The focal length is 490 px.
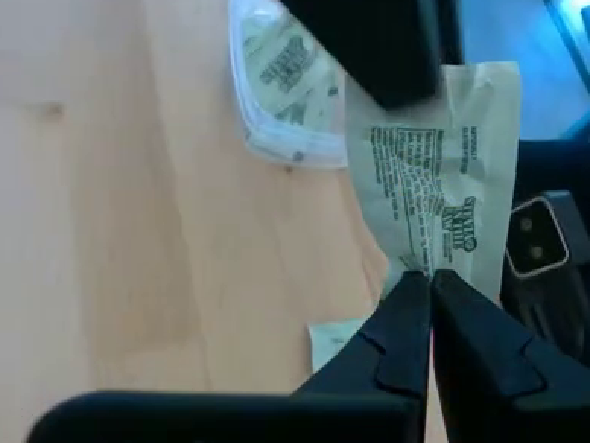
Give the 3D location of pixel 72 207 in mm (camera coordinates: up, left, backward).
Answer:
(7, 104, -250)

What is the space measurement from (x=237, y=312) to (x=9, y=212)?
0.112 m

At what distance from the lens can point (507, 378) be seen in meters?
0.058

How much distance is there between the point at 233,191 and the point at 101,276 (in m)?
0.080

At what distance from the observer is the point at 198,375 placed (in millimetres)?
238

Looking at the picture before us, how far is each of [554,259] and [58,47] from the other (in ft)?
1.002

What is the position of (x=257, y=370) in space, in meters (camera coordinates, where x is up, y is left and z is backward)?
(-0.073, 0.017, -0.248)

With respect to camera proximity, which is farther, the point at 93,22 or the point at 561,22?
the point at 561,22

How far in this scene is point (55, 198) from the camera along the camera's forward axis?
0.815ft

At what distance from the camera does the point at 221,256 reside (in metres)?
0.265

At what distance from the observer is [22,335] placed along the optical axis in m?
0.223

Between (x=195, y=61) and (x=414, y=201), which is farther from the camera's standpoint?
(x=195, y=61)

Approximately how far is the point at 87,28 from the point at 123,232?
124mm

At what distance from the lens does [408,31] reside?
86 millimetres

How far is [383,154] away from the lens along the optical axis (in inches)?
4.02

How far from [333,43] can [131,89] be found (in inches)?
8.71

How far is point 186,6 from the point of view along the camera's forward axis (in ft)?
1.052

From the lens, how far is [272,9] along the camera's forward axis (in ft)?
1.013

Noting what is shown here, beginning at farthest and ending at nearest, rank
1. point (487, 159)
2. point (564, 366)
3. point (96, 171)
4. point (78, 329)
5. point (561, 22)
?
point (561, 22) → point (96, 171) → point (78, 329) → point (487, 159) → point (564, 366)

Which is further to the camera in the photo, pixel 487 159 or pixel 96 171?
pixel 96 171

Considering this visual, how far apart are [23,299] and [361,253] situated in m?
0.169

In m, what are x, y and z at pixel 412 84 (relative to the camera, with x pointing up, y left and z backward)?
(0.027, -0.023, -0.093)

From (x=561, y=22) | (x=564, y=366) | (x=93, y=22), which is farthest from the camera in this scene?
(x=561, y=22)
